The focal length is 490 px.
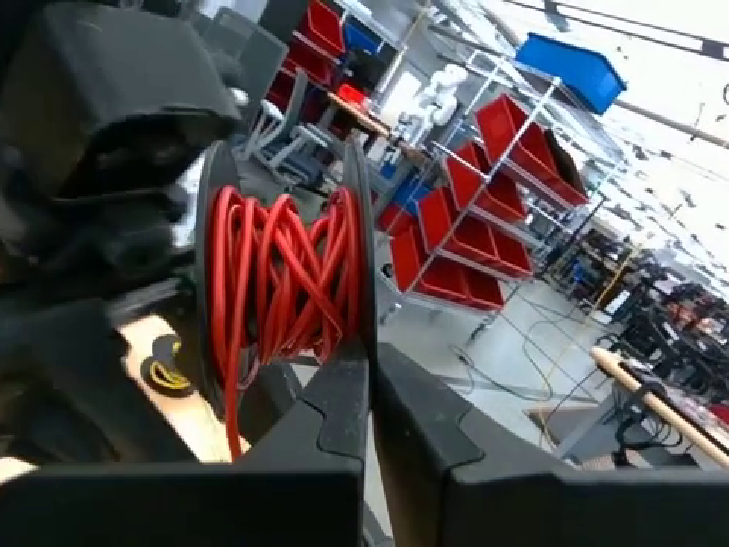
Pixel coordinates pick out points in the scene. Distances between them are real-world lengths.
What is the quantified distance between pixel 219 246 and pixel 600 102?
328.5 centimetres

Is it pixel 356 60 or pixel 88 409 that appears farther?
pixel 356 60

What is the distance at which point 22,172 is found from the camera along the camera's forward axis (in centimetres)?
13.4

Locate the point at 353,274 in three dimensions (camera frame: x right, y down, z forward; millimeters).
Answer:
(-3, 0, 111)

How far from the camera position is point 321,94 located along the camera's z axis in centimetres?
387.4

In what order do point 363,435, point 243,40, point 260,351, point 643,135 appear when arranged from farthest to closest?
1. point 643,135
2. point 243,40
3. point 260,351
4. point 363,435

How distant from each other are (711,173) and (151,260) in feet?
16.858

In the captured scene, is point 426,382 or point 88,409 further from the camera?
point 88,409

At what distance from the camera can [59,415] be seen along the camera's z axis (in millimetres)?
133

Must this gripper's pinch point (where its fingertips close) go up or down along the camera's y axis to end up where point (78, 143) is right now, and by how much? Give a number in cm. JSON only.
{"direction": "up", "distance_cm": 5.2}

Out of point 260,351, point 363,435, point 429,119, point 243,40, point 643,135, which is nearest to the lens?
point 363,435

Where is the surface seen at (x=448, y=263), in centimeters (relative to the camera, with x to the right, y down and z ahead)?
(56.2, -6.7, 339.8)

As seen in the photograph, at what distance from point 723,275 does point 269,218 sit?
199.99 inches

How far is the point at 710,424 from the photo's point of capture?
2.054 metres

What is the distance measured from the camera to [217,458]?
1.603 ft

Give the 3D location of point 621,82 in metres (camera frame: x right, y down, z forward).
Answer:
(1.434, -1.069, 2.878)

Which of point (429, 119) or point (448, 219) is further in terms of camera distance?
point (429, 119)

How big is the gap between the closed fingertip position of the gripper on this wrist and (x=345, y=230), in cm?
3.0

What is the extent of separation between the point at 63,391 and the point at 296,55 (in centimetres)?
456.8

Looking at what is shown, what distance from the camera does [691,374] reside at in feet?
7.589

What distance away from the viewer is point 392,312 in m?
3.302

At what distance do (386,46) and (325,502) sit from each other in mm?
5350

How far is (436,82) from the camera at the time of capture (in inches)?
130.05

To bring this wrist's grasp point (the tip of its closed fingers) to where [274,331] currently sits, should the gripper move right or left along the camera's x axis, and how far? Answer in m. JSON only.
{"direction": "left", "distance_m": 0.023}

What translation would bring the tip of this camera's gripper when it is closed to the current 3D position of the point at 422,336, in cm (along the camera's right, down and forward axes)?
(38.4, 40.5, 324.8)

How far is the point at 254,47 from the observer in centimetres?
287.9

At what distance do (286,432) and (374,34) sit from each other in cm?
536.0
